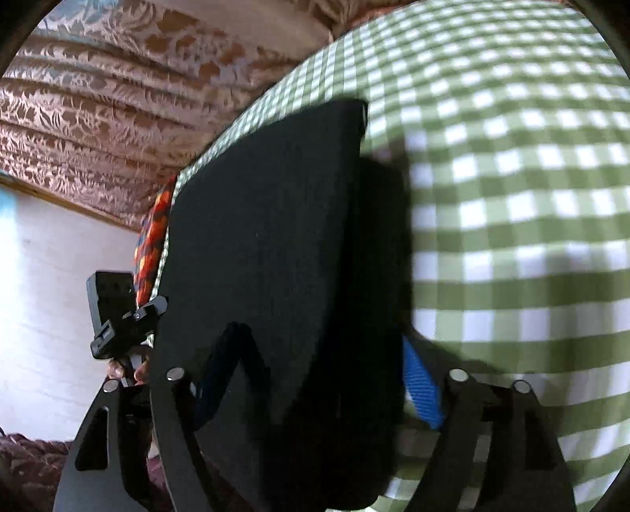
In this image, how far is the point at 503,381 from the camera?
72 millimetres

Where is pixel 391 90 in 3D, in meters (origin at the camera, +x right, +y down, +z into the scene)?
(0.066, -0.144, 0.170)

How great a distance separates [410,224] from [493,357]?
8.4cm

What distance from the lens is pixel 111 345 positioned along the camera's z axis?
201 mm

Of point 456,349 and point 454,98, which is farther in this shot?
point 454,98

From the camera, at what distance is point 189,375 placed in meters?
0.069

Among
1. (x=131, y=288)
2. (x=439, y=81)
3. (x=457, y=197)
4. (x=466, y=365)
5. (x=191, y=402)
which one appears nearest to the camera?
(x=191, y=402)

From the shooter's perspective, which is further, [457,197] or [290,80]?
[290,80]

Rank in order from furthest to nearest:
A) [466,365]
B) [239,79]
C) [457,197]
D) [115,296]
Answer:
[239,79], [115,296], [457,197], [466,365]

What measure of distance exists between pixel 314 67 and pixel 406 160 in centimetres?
26.8

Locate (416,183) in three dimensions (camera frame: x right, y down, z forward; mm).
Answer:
(61, -44, 134)

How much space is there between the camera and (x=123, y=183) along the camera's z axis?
0.703 m

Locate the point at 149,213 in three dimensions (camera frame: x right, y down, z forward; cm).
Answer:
(-67.5, -18.2, 82.4)

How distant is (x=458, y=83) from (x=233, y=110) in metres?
0.480

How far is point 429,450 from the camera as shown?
0.079 meters

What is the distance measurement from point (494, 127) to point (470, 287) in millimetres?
100

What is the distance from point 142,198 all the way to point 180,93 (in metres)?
0.647

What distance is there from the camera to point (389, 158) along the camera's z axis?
0.153m

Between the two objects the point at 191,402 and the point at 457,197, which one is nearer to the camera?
the point at 191,402

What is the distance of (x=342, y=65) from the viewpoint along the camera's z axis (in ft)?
0.774

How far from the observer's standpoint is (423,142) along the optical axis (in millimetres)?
137

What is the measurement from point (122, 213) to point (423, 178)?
1204mm

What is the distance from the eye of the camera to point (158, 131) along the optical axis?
1.530 ft
